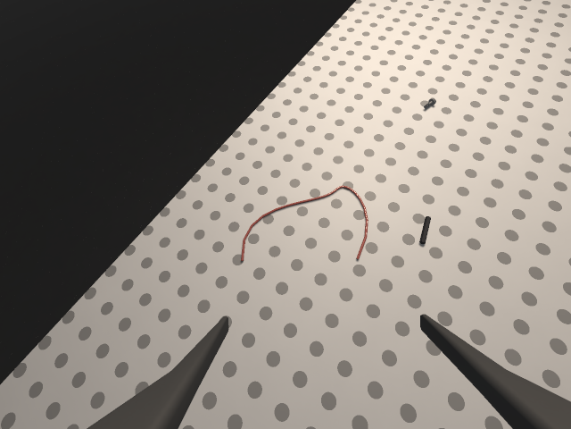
depth to the bolt @ (430, 103) (centimeters)	47.8
depth of the point at (143, 383) (centimeters)	32.4
the point at (216, 422) depth estimate (centimeters)	30.0
more distant of the point at (86, 335) / the point at (296, 419)	point at (86, 335)
straight-line distance the point at (296, 419) to the bolt @ (430, 103) (centimeters)	51.0
far object the point at (363, 282) vs the point at (372, 60)	point at (372, 60)
